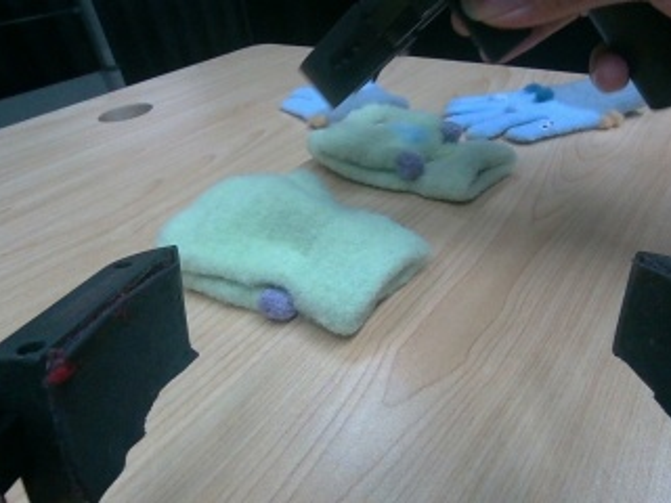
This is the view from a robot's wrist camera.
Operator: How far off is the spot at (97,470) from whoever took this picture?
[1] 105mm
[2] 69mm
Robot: 2
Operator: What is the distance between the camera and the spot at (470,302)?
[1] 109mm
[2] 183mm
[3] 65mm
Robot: 2
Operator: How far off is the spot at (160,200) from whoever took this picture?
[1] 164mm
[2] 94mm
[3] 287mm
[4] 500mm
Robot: 3
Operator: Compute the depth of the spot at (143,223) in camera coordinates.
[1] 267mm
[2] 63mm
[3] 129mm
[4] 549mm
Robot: 1
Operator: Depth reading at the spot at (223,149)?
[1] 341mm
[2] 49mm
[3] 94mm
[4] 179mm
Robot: 1
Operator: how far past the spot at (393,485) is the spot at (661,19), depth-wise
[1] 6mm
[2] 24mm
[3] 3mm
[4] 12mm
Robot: 2
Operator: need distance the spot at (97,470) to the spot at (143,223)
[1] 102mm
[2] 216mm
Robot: 2
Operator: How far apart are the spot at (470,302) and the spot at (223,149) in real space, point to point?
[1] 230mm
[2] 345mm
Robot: 1
